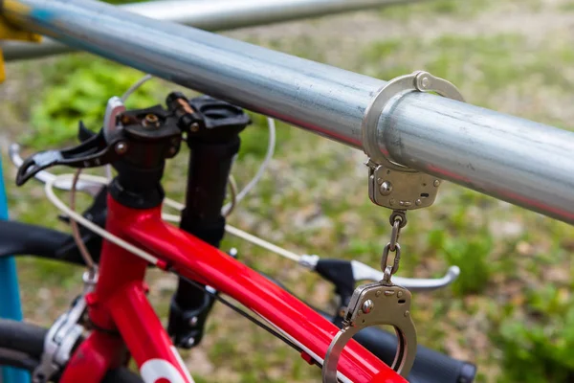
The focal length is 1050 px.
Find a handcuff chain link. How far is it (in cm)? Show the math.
Location: (393, 246)
Edge pixels: (386, 284), (400, 211)
Size in pixels = sqrt((400 - 386)**2 + (284 - 211)**2) = 74 px
True size ~ 4.6 cm
Depth = focal length * true size / size in pixels = 1050 * 4.6 / 74 = 65.3 cm
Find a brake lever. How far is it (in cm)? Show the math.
Location: (374, 274)
Edge pixels: (299, 262), (452, 281)
Size in pixels = sqrt((452 - 299)**2 + (281 - 262)**2) = 154 px
True size ~ 13.1 cm
Depth = focal length * true size / size in pixels = 1050 * 13.1 / 154 = 89.3 cm
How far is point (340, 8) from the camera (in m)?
1.174
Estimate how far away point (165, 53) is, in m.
0.714
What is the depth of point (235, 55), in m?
0.682
